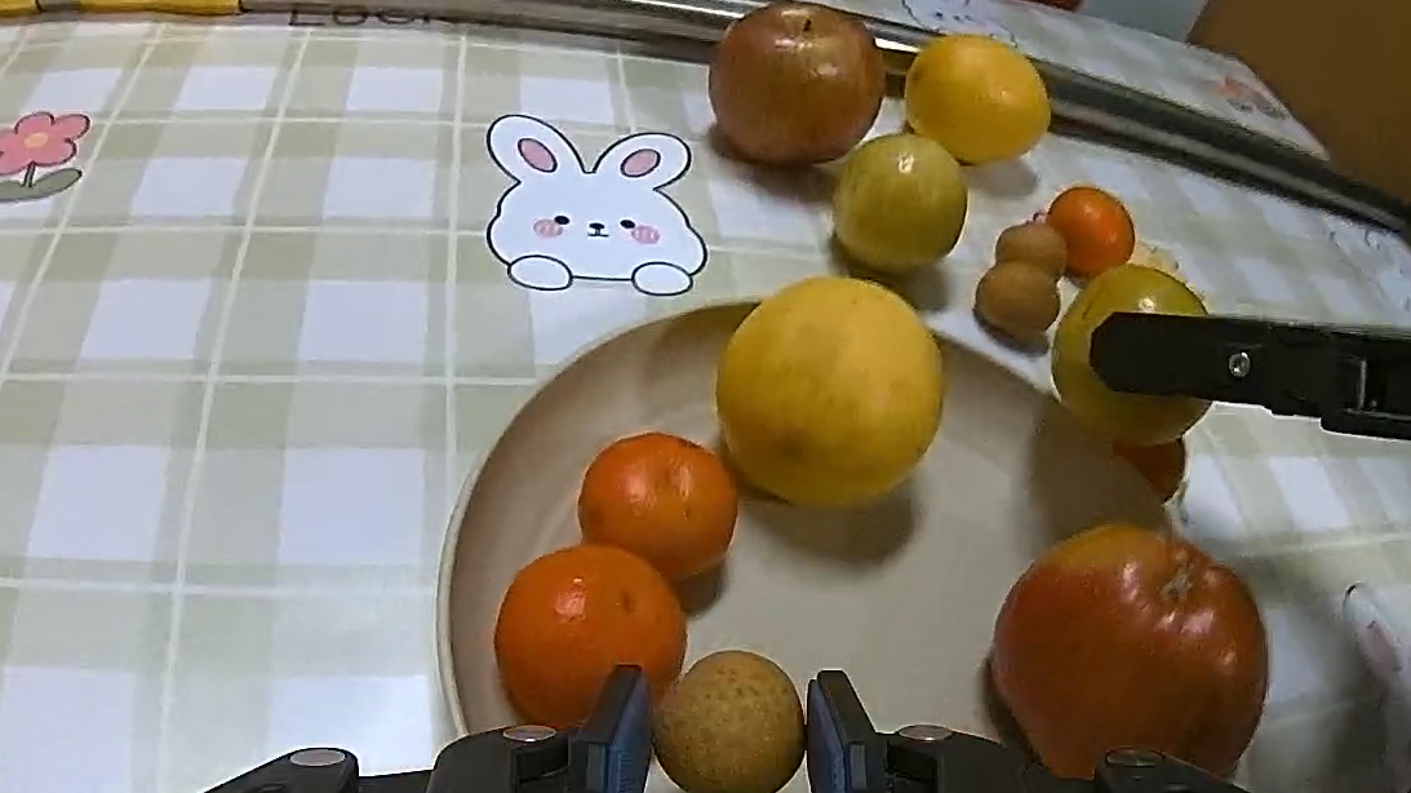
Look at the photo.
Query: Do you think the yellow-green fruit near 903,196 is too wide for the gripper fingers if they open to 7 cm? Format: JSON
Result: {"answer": false}
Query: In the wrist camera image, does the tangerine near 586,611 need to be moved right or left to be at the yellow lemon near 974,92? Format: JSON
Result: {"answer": "right"}
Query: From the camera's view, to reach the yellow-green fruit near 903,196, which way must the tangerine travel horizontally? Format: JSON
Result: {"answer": "right"}
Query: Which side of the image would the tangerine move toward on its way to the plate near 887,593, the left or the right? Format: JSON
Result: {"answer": "right"}
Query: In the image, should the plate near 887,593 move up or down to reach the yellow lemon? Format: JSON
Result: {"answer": "up"}
